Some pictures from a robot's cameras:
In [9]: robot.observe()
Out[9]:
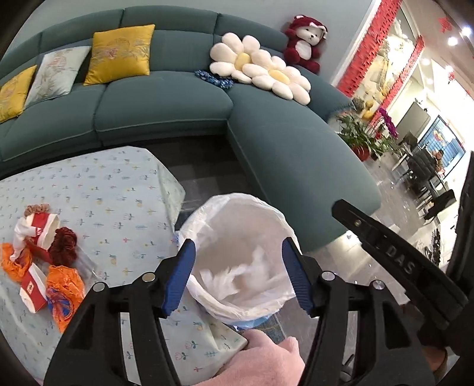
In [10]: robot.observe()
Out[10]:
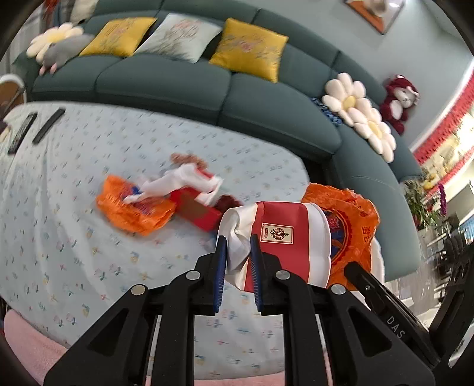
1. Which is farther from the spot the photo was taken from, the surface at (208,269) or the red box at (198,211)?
red box at (198,211)
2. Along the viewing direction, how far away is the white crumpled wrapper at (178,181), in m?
0.278
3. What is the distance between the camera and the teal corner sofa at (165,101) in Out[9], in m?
0.746
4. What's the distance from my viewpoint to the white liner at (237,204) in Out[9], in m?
0.418
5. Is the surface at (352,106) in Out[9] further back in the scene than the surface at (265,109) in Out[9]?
yes
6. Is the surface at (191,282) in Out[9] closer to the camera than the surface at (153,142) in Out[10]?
yes
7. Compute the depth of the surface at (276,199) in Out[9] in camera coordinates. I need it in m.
0.652
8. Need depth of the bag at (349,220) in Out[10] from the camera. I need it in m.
0.160
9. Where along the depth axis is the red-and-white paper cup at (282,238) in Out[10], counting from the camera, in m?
0.137
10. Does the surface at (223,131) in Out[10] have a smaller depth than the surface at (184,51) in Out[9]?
yes
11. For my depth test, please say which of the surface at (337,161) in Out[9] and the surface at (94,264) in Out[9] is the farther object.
surface at (337,161) in Out[9]
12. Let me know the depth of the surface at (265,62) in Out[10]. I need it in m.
0.923
